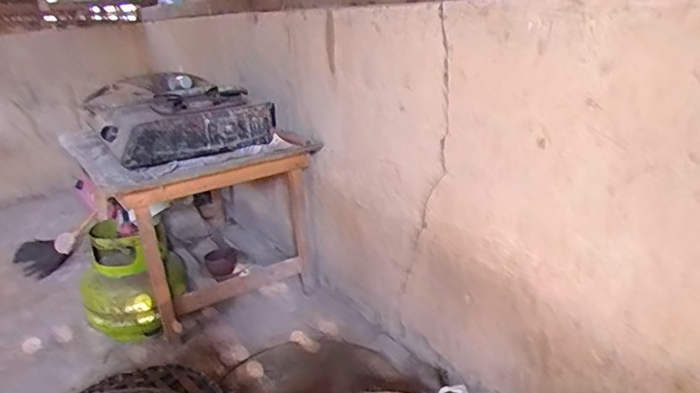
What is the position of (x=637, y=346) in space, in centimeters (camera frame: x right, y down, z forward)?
(41.1, 21.4, 76.6)

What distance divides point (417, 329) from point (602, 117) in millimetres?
695

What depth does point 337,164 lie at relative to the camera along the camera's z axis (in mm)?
1448

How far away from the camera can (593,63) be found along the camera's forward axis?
0.734 meters

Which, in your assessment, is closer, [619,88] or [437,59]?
[619,88]

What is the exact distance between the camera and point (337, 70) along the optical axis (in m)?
1.311

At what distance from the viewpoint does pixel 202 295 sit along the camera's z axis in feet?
4.674

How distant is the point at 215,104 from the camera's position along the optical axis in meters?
1.446

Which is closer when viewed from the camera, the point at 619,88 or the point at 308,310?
the point at 619,88

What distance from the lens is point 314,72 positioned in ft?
4.811

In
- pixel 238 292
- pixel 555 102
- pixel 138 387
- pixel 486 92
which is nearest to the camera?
pixel 555 102

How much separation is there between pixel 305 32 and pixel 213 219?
3.336 ft

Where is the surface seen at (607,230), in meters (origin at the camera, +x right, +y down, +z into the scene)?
(0.365, 0.048, 0.759)

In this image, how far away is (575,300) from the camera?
0.838 meters

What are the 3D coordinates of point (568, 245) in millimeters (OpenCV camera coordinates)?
(338, 76, 829)

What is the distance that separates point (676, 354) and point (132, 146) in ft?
3.672

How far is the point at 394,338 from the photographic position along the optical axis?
1273 millimetres

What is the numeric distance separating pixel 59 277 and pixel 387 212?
1240mm

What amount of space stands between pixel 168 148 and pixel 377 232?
1.785 ft

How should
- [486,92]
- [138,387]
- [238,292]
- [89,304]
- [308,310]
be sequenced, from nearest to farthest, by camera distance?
[486,92], [138,387], [89,304], [238,292], [308,310]

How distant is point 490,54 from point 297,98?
2.604ft

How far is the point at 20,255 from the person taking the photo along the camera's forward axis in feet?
6.379

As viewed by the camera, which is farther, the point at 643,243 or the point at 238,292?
the point at 238,292
